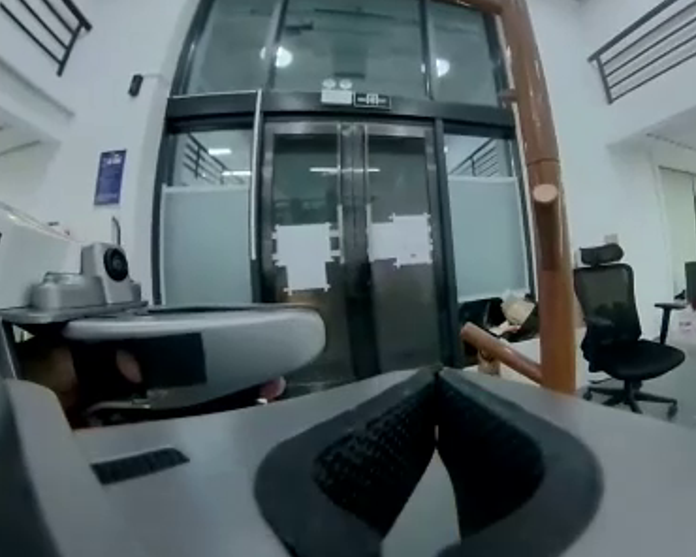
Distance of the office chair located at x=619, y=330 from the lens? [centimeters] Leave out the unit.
140.2

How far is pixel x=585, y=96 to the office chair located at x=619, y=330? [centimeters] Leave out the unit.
308.1

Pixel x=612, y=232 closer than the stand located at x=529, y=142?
no

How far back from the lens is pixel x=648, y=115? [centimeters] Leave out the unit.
163.0

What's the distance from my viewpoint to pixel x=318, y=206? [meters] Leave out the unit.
2.602

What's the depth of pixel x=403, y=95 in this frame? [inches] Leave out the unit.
103.1

